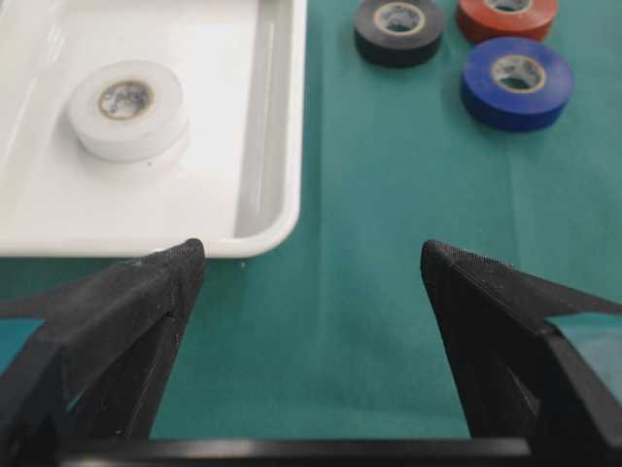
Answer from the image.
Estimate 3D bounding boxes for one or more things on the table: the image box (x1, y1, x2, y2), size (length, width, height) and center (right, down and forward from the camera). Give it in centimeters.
- blue tape roll: [462, 37, 573, 131]; [7.4, 7.2, 1.9]; [14.3, -10.3, 43.4] cm

